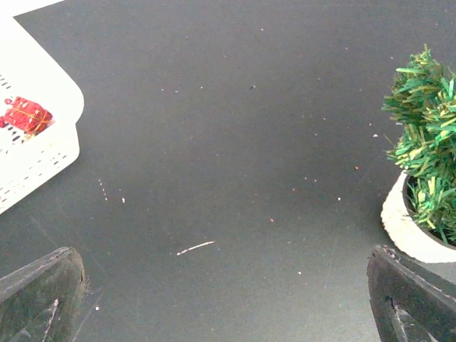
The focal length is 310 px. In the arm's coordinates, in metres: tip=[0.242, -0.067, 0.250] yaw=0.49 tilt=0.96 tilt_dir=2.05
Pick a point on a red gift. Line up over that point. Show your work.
Red gift: at (27, 116)
Spot straight below the gripper: (222, 310)
Error right in the picture ~ -0.234 m
Error up in the picture ~ 0.199 m
Picture right, in the arm's axes = (cos(yaw), sin(yaw)) = (cos(0.49), sin(0.49)) = (0.882, 0.471)
Picture up, in the arm's axes = (-sin(yaw), cos(yaw)) = (-0.471, 0.882)
Move = error right * picture right + error up * picture up = -0.234 * (0.882, 0.471) + 0.199 * (-0.471, 0.882) = (-0.300, 0.065) m
New position = tip + move = (0.242, -0.067) + (-0.300, 0.065) = (-0.058, -0.002) m
Distance to move = sqrt((-0.300)**2 + 0.065**2) = 0.307 m
Lined up before the move (within 0.02 m)? 0.307 >= 0.02, so no
